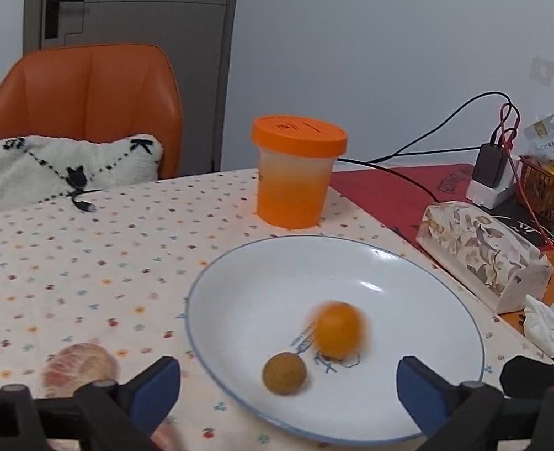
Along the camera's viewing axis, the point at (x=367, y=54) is 43in out.
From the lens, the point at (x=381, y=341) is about 12in away.
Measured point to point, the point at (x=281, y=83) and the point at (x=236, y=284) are 51in apart.
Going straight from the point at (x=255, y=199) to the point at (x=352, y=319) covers 11in.
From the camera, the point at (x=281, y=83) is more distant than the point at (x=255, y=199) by 38in.
